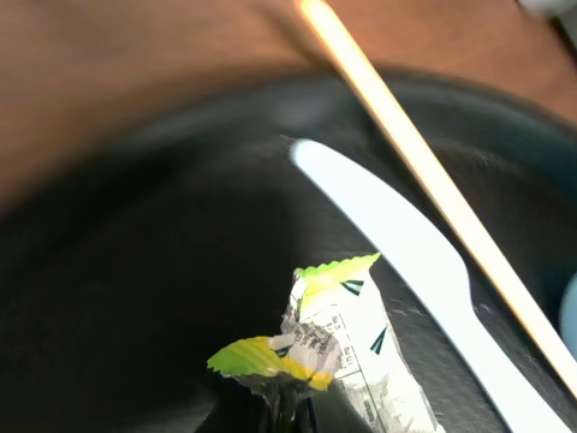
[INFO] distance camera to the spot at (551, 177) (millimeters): 167
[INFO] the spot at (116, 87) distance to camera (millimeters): 130
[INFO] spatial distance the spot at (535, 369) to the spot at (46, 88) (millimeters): 195
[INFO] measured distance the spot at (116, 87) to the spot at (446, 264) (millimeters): 129
